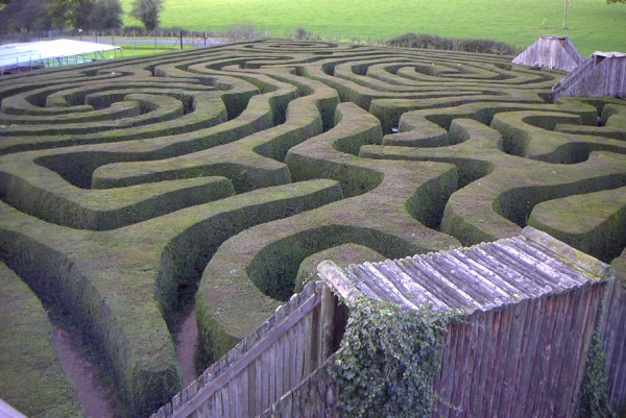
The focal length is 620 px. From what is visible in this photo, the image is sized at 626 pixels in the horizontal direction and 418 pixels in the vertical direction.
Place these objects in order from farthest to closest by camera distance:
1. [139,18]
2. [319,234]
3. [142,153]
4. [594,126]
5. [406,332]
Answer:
[139,18]
[594,126]
[142,153]
[319,234]
[406,332]

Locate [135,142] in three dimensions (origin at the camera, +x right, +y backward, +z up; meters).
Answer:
(-4.49, -15.70, 1.68)

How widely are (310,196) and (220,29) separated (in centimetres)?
5535

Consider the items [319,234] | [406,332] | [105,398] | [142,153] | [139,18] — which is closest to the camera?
[406,332]

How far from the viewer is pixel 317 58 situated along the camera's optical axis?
31031 millimetres

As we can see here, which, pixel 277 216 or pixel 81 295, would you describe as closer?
pixel 81 295

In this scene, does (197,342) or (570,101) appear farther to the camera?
(570,101)

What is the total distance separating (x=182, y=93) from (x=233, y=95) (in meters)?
1.75

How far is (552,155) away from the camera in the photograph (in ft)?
50.8

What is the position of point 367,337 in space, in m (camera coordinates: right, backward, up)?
(0.52, -5.90, -1.22)

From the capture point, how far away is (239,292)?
8945 mm

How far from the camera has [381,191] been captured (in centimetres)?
1266

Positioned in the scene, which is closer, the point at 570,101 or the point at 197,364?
the point at 197,364

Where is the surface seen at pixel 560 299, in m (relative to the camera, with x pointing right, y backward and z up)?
(2.78, -6.98, -1.02)

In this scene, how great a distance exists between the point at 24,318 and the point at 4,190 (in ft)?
20.4

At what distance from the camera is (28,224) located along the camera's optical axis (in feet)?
35.9

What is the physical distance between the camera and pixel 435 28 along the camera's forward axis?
193 feet

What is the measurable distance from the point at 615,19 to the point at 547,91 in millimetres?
43300

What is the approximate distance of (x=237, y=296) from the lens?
29.0 ft

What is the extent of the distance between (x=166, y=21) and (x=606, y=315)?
68.2 metres

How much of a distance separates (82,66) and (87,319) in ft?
74.8

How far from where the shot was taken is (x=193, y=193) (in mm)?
12477

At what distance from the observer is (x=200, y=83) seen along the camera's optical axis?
78.8ft
